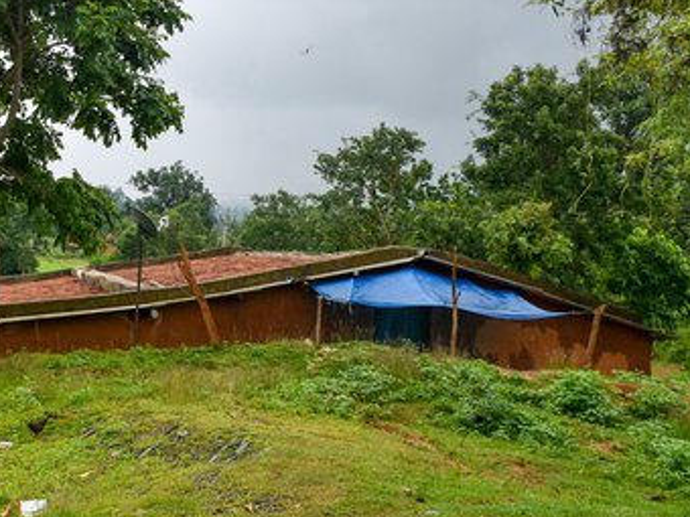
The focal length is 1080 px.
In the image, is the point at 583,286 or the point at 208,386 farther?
the point at 583,286

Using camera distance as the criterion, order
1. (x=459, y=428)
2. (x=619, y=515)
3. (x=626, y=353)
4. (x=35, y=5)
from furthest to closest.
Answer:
(x=626, y=353) → (x=35, y=5) → (x=459, y=428) → (x=619, y=515)

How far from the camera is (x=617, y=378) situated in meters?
22.7

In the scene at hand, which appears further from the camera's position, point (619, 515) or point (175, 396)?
point (175, 396)

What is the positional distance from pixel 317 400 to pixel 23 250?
148ft

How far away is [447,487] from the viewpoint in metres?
12.0

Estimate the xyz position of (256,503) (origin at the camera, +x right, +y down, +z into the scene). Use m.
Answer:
(-0.91, 2.49, 11.04)

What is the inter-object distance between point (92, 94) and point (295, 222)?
37.0 meters

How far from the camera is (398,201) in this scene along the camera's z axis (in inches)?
2062

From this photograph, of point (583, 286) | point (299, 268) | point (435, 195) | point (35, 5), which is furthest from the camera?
point (435, 195)

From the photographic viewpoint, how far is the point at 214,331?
2402 cm

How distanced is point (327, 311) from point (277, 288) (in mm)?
1454

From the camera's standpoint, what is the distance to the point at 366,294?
24.5 meters

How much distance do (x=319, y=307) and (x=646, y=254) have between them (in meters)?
20.8

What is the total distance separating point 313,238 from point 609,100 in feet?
49.6

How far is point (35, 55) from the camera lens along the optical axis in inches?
791

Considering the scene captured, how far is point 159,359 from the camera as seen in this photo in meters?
20.4

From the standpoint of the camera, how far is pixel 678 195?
120 ft

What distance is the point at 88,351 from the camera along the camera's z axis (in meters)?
21.1

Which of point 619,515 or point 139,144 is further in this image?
point 139,144

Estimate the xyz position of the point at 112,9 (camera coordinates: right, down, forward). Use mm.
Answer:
(-4041, -4363, 18455)

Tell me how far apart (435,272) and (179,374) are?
377 inches

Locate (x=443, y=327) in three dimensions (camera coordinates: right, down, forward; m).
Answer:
(2.37, 1.72, 27.94)
